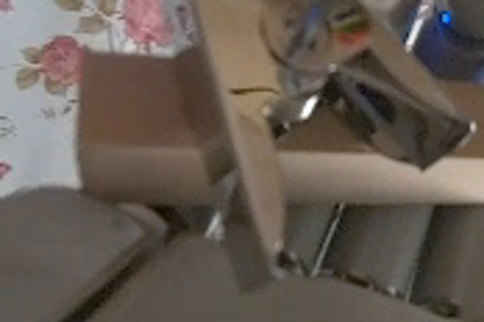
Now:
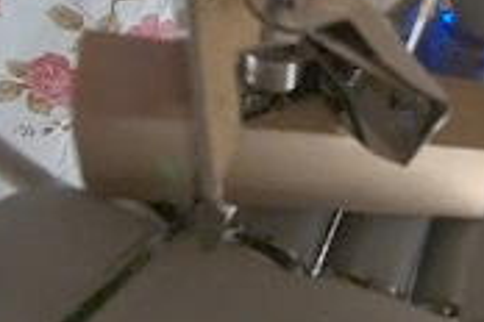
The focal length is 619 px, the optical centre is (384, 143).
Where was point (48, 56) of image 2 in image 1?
[58, 40]
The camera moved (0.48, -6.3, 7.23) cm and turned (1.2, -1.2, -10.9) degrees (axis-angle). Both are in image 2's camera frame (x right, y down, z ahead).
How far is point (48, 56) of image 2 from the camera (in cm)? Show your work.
Same point in image 1: (58, 40)
Lens distortion: small, but non-square pixels can throw off triangulation
Estimated depth ≈ 47.9 cm
